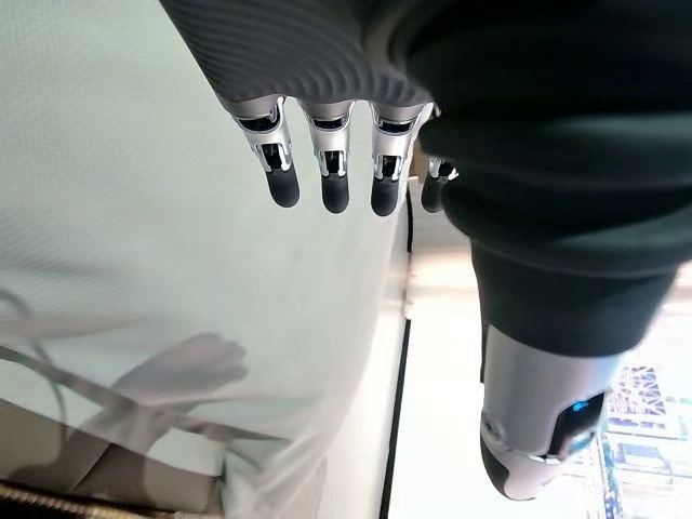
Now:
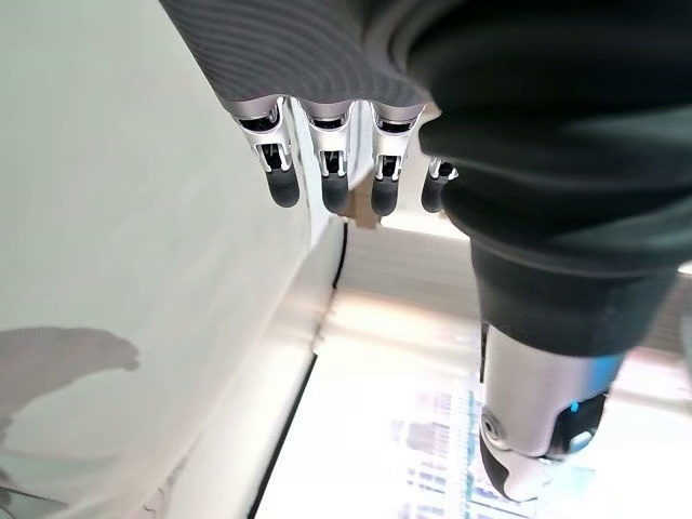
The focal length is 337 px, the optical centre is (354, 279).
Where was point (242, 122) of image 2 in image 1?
on the gripper
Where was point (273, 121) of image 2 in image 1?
on the gripper
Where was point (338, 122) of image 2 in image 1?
on the gripper
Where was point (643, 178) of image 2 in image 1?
on the gripper
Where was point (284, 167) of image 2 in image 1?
on the gripper
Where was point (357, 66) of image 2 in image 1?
on the gripper
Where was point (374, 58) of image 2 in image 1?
on the gripper
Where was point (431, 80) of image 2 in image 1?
on the gripper
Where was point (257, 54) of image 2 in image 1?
on the gripper
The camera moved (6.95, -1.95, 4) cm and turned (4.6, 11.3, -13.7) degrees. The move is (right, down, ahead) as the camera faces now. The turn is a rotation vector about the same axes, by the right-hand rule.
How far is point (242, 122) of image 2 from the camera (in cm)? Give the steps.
Same point in image 1: it moves with the camera, so can't triangulate
Depth by eye ≈ 11.2 cm
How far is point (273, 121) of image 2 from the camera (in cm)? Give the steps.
Same point in image 1: it moves with the camera, so can't triangulate
Depth by eye ≈ 11.4 cm
